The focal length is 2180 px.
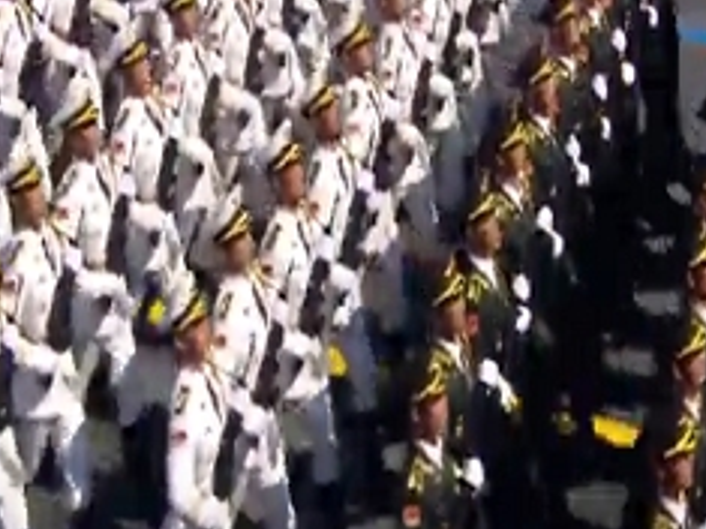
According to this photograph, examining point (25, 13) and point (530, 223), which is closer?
point (530, 223)

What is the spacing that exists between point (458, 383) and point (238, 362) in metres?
1.29

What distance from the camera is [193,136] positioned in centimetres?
1445

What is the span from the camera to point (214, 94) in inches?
580

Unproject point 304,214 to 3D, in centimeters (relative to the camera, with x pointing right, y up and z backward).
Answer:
(-28, 29, -1282)

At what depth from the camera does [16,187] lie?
41.6 ft

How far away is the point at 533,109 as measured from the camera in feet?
44.0

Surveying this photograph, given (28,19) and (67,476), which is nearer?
(67,476)

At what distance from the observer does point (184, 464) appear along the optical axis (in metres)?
11.2

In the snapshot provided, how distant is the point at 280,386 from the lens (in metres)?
12.6

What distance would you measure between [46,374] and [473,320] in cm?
247

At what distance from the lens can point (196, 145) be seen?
1438 cm

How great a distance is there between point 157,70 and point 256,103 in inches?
33.4

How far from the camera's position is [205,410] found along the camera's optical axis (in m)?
11.3

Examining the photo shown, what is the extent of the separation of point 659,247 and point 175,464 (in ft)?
18.8

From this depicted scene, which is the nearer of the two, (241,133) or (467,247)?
(467,247)

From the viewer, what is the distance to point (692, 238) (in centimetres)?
1269

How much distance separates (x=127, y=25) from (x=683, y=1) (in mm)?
5581

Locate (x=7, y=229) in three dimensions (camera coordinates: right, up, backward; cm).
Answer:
(-229, 23, -1435)

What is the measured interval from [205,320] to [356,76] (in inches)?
120

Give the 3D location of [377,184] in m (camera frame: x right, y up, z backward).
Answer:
(0.15, 0.52, -14.23)
